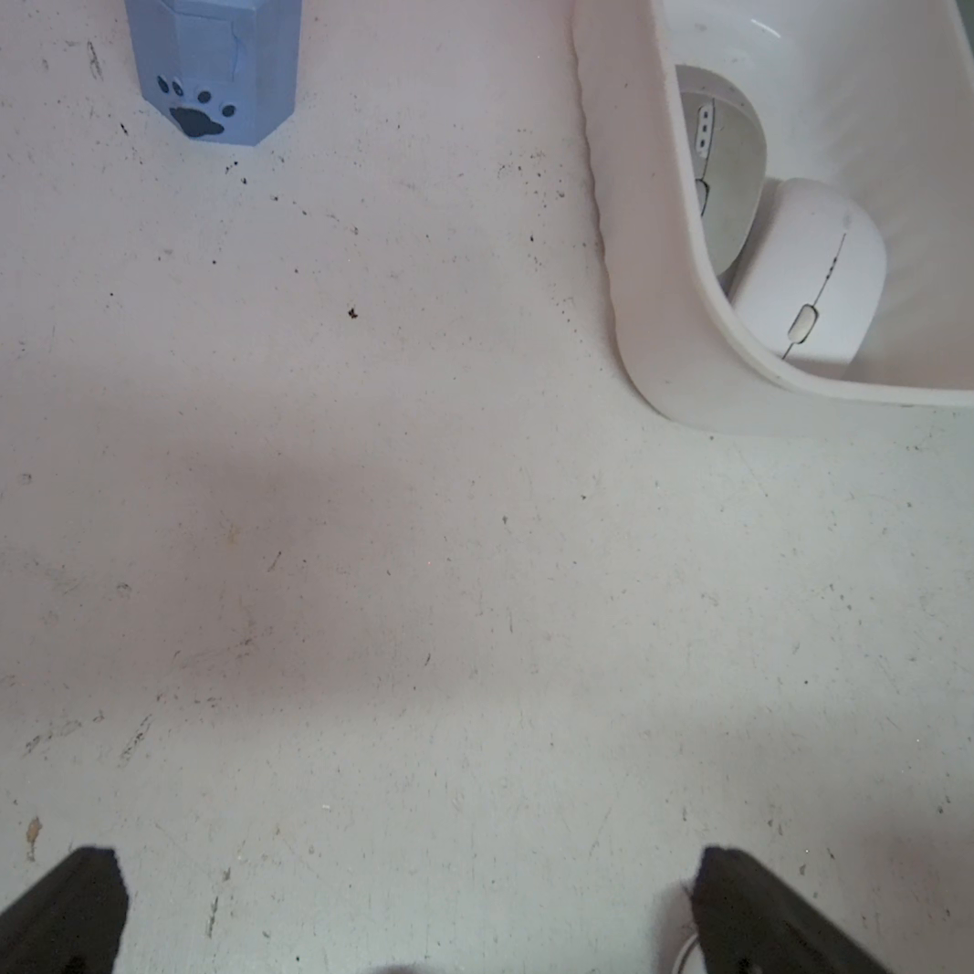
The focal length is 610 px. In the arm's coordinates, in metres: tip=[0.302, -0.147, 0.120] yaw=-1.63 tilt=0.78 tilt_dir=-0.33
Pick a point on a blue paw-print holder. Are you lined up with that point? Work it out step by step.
Blue paw-print holder: at (213, 85)
Where the gripper would land if lowered vertically: (318, 801)
Error right in the picture ≈ -0.049 m
Error up in the picture ≈ 0.228 m
Picture right, in the arm's axes = (cos(yaw), sin(yaw)) = (cos(-1.63), sin(-1.63)) = (-0.059, -0.998)
Picture up, in the arm's axes = (-sin(yaw), cos(yaw)) = (0.998, -0.059)
Move = error right * picture right + error up * picture up = -0.049 * (-0.059, -0.998) + 0.228 * (0.998, -0.059) = (0.230, 0.035) m
Goal = tip + move = (0.302, -0.147) + (0.230, 0.035) = (0.532, -0.112) m
Distance to move = sqrt(0.230^2 + 0.035^2) = 0.233 m
Lined up (within 0.02 m)? 0.233 >= 0.02, so no
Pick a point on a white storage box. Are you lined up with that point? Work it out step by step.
White storage box: at (663, 313)
Where the gripper would land if lowered vertically: (318, 801)
Error right in the picture ≈ 0.116 m
Error up in the picture ≈ 0.158 m
Picture right, in the arm's axes = (cos(yaw), sin(yaw)) = (cos(-1.63), sin(-1.63)) = (-0.059, -0.998)
Picture up, in the arm's axes = (-sin(yaw), cos(yaw)) = (0.998, -0.059)
Move = error right * picture right + error up * picture up = 0.116 * (-0.059, -0.998) + 0.158 * (0.998, -0.059) = (0.151, -0.125) m
Goal = tip + move = (0.302, -0.147) + (0.151, -0.125) = (0.453, -0.272) m
Distance to move = sqrt(0.151^2 + (-0.125)^2) = 0.196 m
Lined up (within 0.02 m)? 0.196 >= 0.02, so no
